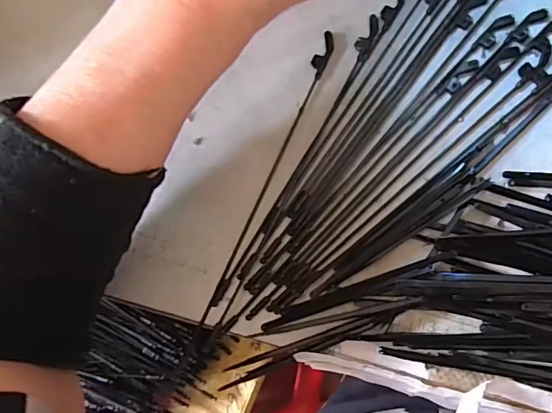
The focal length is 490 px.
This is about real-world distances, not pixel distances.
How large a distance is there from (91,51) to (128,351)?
328 millimetres

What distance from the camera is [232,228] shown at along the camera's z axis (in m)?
0.286

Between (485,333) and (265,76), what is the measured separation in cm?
19.0

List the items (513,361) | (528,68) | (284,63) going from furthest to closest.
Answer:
(284,63) > (528,68) > (513,361)

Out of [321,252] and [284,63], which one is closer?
[321,252]

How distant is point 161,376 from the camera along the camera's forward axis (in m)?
0.471

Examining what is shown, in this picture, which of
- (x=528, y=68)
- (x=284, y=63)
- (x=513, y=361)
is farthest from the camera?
(x=284, y=63)

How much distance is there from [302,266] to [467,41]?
15.4cm

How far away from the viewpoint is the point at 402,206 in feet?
0.851

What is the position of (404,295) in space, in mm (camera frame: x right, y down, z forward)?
(67, 46, 242)

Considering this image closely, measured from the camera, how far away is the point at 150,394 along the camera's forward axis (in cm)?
48.1

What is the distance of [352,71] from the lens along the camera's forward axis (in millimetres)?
282

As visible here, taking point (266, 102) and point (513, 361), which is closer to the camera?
point (513, 361)

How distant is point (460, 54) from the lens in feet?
0.869

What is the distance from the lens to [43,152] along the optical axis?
0.211 meters

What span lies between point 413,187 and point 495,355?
0.099 metres

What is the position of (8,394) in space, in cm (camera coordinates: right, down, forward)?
(-10.0, 7.4, 20.6)

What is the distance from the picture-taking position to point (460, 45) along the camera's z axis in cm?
26.6

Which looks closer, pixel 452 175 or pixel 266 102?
pixel 452 175

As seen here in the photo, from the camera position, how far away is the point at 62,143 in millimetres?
216

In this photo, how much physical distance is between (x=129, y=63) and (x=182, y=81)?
0.80 inches

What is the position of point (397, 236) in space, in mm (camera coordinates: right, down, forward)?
(67, 16, 256)

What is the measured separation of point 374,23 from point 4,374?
0.808 feet
